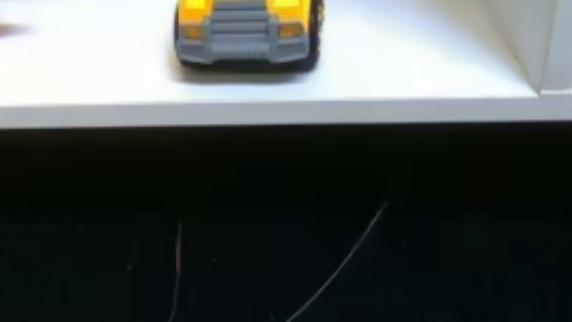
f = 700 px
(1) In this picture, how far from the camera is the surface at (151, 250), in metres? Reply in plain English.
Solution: The distance from the camera to the surface at (151, 250) is 0.357 metres.
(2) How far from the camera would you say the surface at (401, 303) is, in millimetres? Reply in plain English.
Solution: The depth of the surface at (401, 303) is 322 millimetres.
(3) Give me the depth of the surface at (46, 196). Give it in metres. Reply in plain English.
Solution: The surface at (46, 196) lies at roughly 0.398 metres from the camera.
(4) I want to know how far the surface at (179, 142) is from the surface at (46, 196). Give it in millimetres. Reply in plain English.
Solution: Taking depth into account, the surface at (179, 142) and the surface at (46, 196) are 91 millimetres apart.
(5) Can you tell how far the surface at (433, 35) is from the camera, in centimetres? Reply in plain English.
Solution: The distance between the lens and the surface at (433, 35) is 34.9 centimetres.
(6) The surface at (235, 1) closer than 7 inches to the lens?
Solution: No
